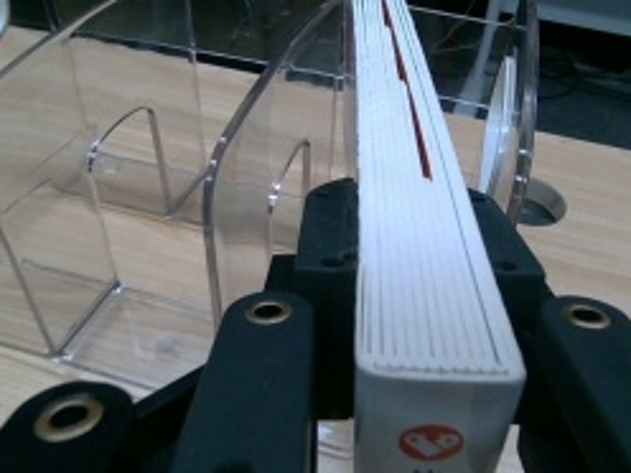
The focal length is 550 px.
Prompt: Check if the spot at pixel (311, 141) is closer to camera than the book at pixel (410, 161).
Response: no

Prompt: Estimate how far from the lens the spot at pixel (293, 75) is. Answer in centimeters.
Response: around 19.9 centimeters

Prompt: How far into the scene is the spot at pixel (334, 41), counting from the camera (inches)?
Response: around 9.6 inches

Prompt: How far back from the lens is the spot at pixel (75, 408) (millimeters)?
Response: around 63 millimeters

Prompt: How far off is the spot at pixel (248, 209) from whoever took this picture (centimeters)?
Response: around 18.7 centimeters

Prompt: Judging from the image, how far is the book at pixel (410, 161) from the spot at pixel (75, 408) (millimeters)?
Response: around 63 millimeters

